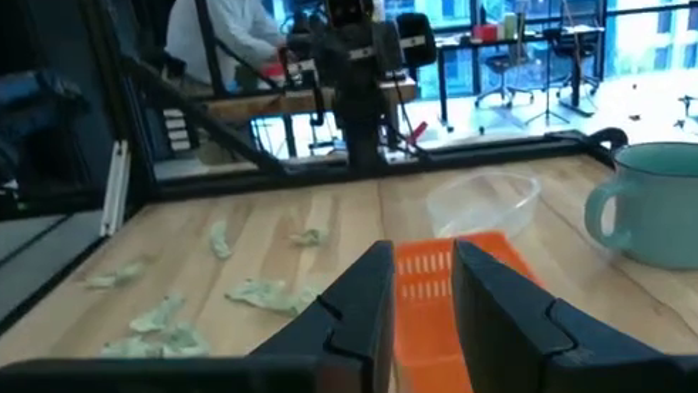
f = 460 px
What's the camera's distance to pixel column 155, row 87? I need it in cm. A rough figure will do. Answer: 75 centimeters
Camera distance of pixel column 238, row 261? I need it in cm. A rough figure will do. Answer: 54 centimeters
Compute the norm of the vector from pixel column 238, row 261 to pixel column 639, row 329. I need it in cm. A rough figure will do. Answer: 40 centimeters
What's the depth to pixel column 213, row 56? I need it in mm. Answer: 1842 millimeters
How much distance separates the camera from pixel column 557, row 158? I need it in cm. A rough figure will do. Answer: 73 centimeters
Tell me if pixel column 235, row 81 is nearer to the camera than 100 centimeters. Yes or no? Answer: no
